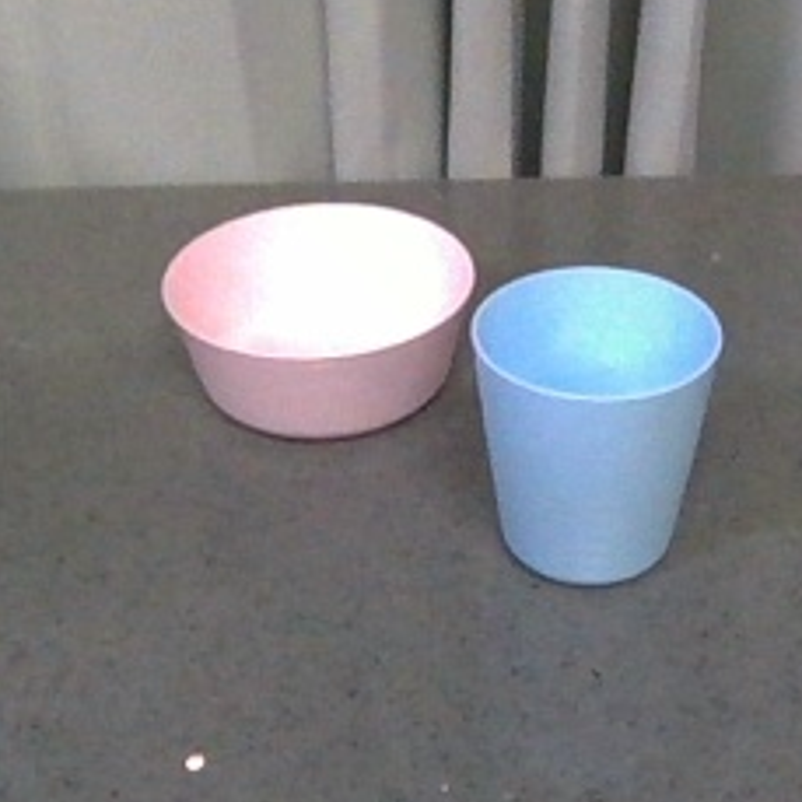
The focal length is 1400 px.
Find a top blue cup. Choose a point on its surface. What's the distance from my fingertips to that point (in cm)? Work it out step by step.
Where the fingertips would meet: at (551, 715), depth ≈ 10.0 cm
Top blue cup: at (593, 358), depth ≈ 46.9 cm
Forward = object depth - fingertip depth = 46.9 - 10.0 = 36.9 cm
Right of the fingertips ≈ 4.3 cm
Down from the fingertips ≈ -3.7 cm
Distance = √(forward² + right² + down²) = √(36.9² + 4.3² + (-3.7)²) = 37.3 cm
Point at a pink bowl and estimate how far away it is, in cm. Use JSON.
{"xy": [320, 313], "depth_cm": 59.5}
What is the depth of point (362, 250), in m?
0.592
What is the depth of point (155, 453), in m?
0.525
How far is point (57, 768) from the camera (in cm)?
39.5
